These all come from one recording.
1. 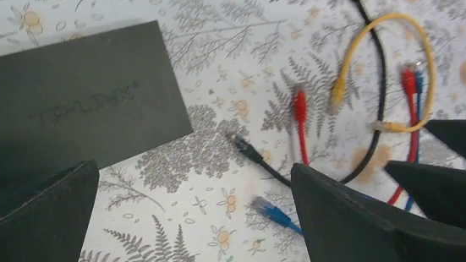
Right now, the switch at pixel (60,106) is 14 centimetres from the gripper tips.
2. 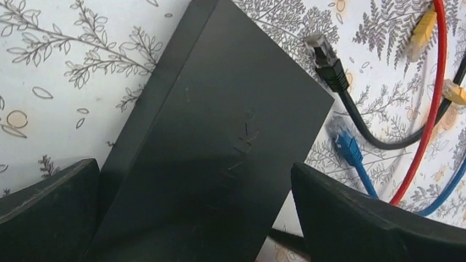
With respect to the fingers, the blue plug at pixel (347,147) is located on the right.
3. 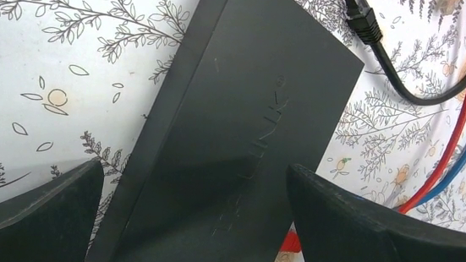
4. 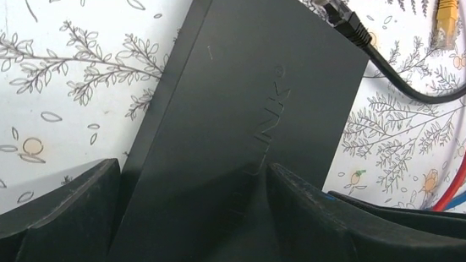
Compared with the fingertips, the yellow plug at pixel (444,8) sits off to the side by 18 centimetres to the right.
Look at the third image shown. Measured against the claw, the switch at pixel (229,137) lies right.
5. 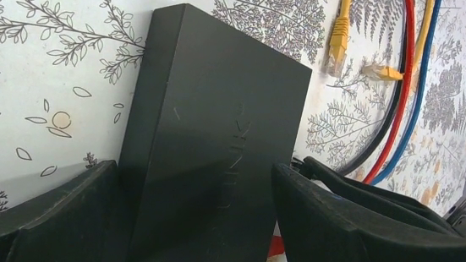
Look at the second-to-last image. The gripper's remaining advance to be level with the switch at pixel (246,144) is 1 centimetre.
